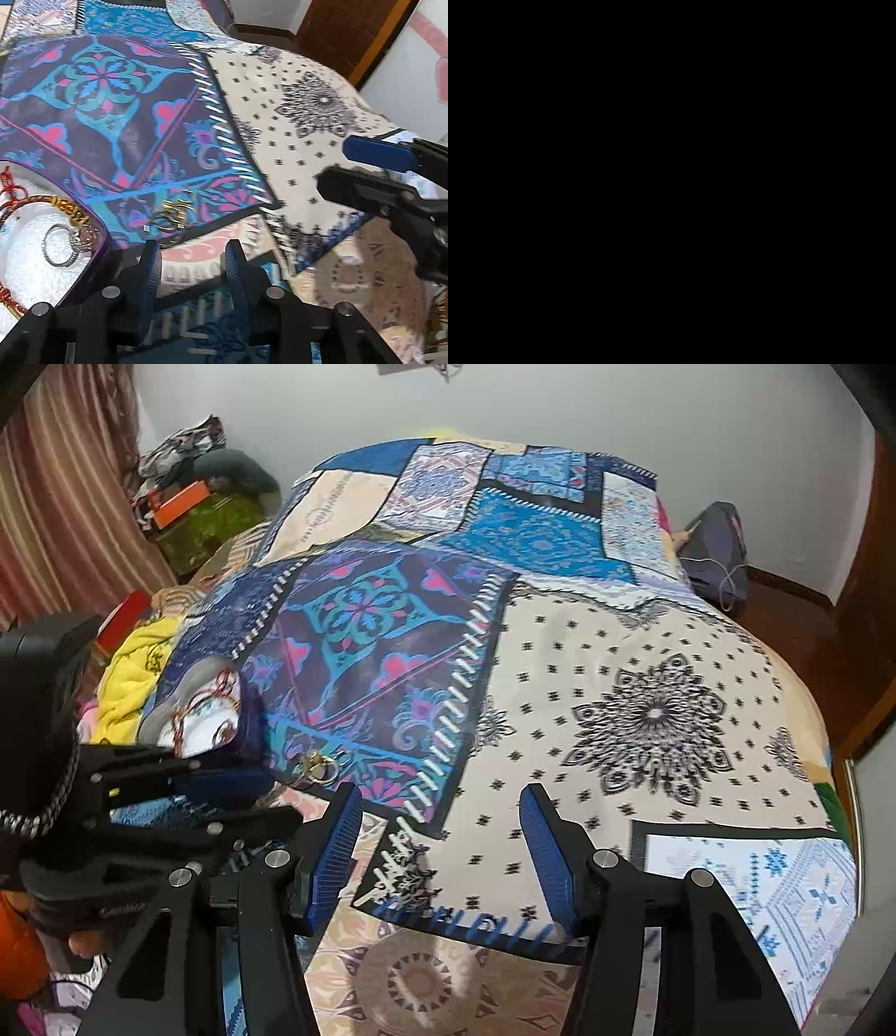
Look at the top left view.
(1) I need to know: is pixel (378, 319) over 0.1 m from the camera?
Solution: Yes
(2) please estimate depth for pixel (392, 100)
Solution: Maybe 0.872 m.
(3) Taking pixel (348, 219) as the closer one, how much farther is pixel (240, 63)?
Solution: Something like 0.080 m.
(4) In this image, is pixel (202, 97) over 0.26 m away from the camera?
Solution: No
(5) For this image, is pixel (79, 54) less than 0.097 m away from the camera?
Solution: No
(6) Tell me if pixel (138, 163) is nearer to the camera than 0.4 m.
Solution: Yes
